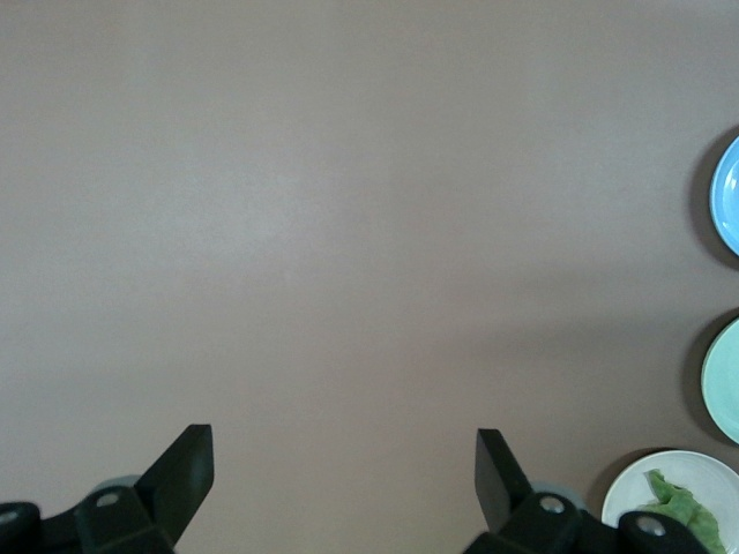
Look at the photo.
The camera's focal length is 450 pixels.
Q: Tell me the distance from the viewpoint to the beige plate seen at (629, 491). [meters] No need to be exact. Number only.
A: 0.61
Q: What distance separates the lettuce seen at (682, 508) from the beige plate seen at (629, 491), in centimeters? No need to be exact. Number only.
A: 6
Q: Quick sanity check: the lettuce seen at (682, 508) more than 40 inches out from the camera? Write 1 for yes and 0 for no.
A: 0
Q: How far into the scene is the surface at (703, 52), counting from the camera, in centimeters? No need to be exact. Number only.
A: 55
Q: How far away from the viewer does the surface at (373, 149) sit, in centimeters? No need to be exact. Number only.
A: 59
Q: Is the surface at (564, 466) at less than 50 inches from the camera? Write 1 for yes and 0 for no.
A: 1
